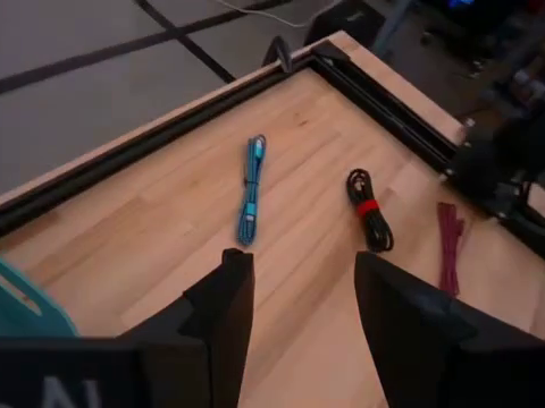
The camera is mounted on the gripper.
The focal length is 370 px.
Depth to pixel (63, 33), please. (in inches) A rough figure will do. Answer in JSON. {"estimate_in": 67}
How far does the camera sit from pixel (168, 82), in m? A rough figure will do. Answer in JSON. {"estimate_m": 1.75}
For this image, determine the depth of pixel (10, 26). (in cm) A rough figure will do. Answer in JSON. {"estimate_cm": 163}
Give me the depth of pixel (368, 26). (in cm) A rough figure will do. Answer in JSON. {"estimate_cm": 219}
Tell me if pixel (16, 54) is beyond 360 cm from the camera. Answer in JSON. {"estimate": false}
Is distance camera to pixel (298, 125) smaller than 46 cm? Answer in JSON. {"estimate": false}
